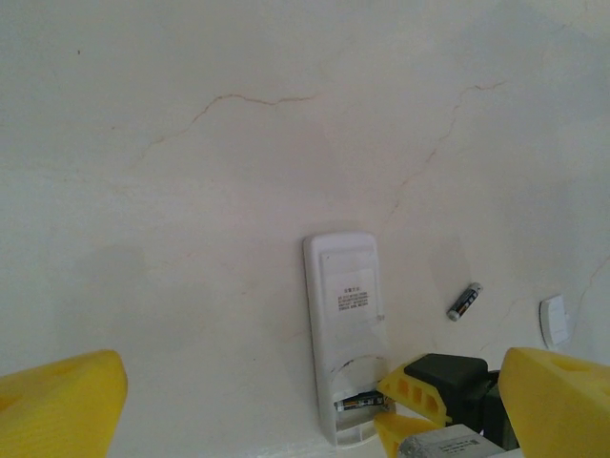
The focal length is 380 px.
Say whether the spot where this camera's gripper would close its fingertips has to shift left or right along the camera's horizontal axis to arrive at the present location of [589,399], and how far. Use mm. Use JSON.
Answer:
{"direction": "right", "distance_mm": 48}

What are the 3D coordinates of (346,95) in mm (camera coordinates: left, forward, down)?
(-32, 289, -102)

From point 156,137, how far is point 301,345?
0.535 feet

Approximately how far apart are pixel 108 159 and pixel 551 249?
417 mm

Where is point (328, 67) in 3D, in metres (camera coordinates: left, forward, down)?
(-0.017, 0.283, -0.122)

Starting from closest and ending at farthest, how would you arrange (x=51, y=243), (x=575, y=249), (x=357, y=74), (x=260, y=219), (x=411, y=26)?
(x=51, y=243) → (x=260, y=219) → (x=357, y=74) → (x=411, y=26) → (x=575, y=249)

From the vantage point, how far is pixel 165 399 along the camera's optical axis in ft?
0.71

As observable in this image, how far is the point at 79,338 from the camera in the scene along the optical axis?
19.9 centimetres

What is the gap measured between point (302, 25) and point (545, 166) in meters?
0.30

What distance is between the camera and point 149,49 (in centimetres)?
22.6

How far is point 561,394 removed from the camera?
0.236 feet

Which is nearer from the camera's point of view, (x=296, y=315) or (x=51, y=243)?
(x=51, y=243)

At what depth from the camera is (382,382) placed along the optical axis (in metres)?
0.26

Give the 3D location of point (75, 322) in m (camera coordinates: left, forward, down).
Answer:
(0.123, 0.199, 0.051)

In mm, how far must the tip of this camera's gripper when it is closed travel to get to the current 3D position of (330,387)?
167

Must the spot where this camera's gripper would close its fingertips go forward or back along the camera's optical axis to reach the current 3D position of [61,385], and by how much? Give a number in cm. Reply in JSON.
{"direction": "back", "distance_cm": 2.0}

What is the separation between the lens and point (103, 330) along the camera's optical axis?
20.4cm

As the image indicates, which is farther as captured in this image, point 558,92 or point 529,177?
point 558,92

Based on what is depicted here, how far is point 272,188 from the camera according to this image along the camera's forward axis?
0.26 metres

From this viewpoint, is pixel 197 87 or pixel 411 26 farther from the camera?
pixel 411 26

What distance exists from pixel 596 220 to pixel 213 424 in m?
0.47

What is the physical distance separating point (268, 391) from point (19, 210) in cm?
17.7

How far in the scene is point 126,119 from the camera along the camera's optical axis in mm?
218

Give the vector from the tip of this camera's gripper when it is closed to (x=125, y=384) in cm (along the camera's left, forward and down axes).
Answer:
(4.8, 0.2, 0.5)

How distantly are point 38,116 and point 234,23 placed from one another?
13.5 cm

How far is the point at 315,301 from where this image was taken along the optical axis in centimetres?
24.7

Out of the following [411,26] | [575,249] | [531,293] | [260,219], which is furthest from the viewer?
[575,249]
